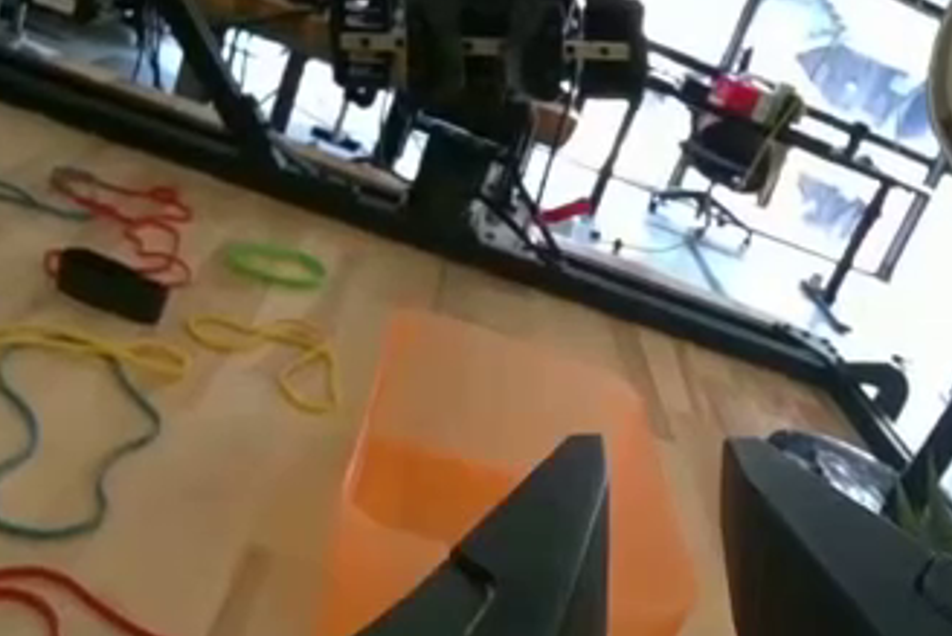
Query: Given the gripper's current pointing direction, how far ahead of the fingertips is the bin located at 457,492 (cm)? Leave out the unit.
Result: 29.7
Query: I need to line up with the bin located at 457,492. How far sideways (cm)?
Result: left 7.7
